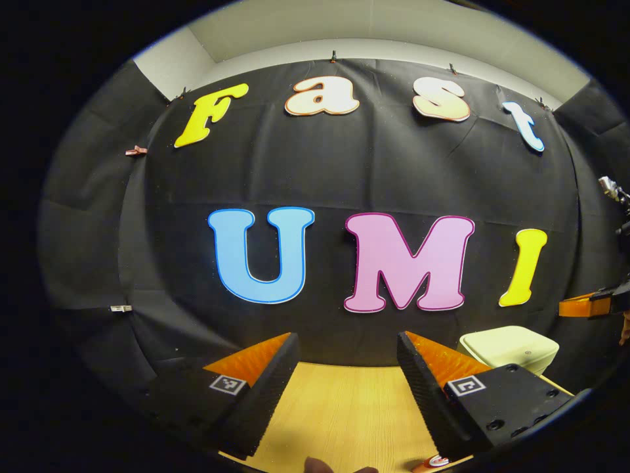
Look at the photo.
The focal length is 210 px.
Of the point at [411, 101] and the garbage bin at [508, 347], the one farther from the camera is the point at [411, 101].
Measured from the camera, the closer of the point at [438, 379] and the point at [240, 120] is the point at [438, 379].
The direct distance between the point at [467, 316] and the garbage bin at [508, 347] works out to 247 mm.
